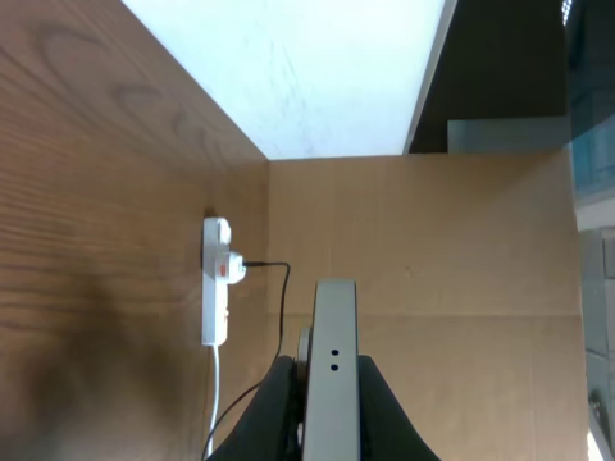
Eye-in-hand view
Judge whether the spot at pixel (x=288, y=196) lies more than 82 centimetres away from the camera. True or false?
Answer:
true
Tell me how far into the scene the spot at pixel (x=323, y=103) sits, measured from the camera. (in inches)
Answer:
30.3 inches
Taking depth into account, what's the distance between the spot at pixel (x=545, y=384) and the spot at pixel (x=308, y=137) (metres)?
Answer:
0.814 metres
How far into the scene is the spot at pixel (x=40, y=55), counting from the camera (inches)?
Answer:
13.9 inches
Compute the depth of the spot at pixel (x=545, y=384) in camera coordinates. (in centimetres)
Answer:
96.3 centimetres
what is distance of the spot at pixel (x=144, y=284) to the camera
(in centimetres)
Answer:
51.3 centimetres
